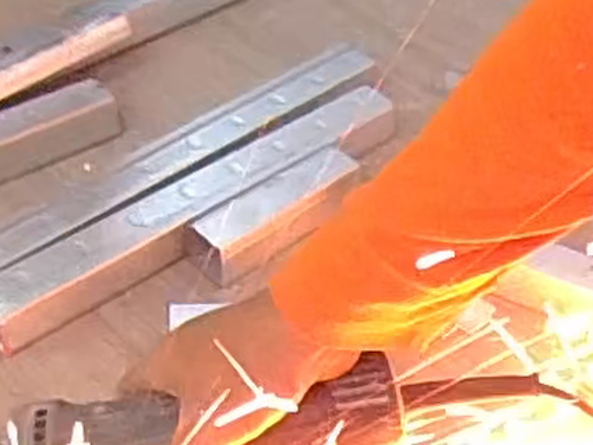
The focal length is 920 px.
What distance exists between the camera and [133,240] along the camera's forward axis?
2.130 feet

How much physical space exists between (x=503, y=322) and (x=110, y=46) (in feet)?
1.387

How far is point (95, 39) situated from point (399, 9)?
0.351 metres

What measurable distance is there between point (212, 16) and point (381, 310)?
55.7 cm

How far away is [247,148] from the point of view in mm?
728

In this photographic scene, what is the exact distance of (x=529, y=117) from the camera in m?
0.371

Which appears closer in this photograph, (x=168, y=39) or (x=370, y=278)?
(x=370, y=278)

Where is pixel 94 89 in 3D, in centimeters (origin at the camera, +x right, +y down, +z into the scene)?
(-16.8, -11.0, 78.0)

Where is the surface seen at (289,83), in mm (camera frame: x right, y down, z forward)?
(-6, -117, 788)

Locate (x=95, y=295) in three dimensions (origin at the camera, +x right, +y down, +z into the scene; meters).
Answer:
(-0.140, 0.051, 0.640)

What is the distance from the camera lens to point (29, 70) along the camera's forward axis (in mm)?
765

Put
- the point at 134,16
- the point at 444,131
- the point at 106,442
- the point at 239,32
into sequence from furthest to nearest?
1. the point at 239,32
2. the point at 134,16
3. the point at 106,442
4. the point at 444,131

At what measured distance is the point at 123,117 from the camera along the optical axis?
78.2cm

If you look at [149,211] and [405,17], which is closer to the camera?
[149,211]

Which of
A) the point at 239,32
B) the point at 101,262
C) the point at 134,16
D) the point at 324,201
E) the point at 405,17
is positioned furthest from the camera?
the point at 405,17

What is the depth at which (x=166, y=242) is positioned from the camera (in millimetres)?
653

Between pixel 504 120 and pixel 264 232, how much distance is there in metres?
0.328

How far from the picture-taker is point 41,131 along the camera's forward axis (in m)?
0.748

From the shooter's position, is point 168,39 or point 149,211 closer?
point 149,211

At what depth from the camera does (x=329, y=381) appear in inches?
17.59

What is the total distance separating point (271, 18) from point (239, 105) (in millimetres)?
201

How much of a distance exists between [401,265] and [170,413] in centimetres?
14.4

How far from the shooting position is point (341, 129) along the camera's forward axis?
75.8 cm
